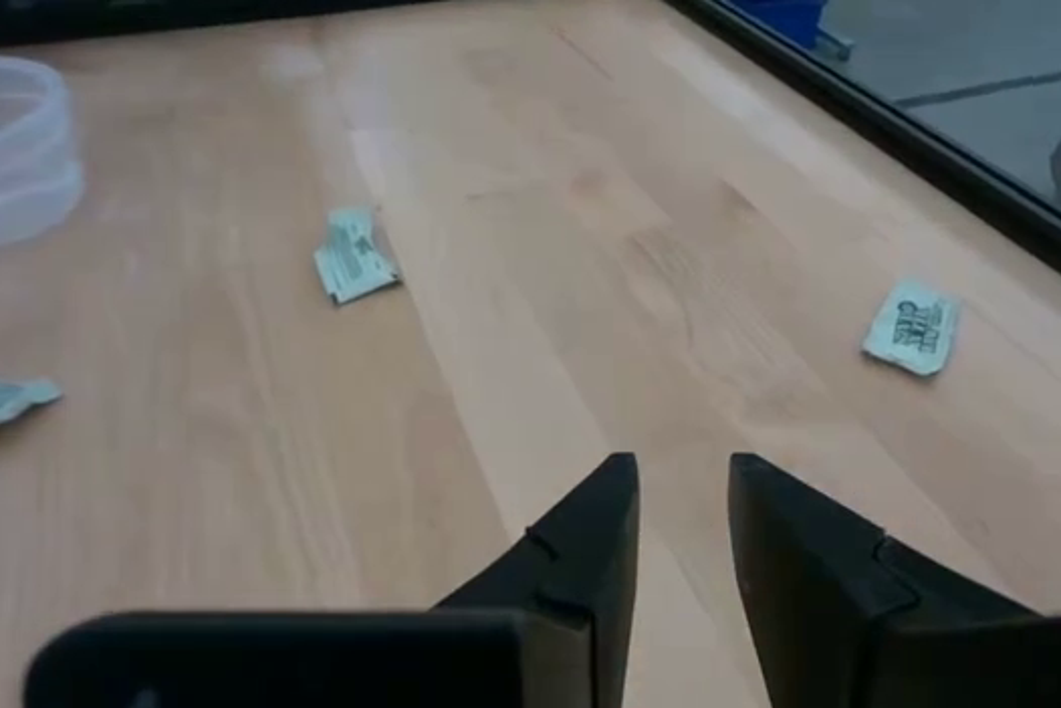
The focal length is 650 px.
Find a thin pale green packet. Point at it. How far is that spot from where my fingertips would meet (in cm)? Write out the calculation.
Where the fingertips would meet: pixel (680, 478), depth ≈ 10.9 cm
Thin pale green packet: pixel (356, 269), depth ≈ 30.2 cm
Forward = object depth − fingertip depth = 30.2 − 10.9 = 19.3 cm
Right of the fingertips ≈ -13.2 cm
Down from the fingertips ≈ -6.5 cm
Distance = √(forward² + right² + down²) = √(19.3² + (-13.2)² + (-6.5)²) = 24.3 cm
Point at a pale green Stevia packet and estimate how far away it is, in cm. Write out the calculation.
Pixel: (910, 331)
Edges: (879, 312), (951, 344)
Apparent size = √((951 − 879)² + (344 − 312)²) = 79 px
Actual size ≈ 3.3 cm
Distance = focal length × actual size / apparent size = 650 × 3.3 / 79 = 27.2 cm
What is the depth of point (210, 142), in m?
0.383
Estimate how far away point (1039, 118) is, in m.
2.299
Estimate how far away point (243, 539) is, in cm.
21.0
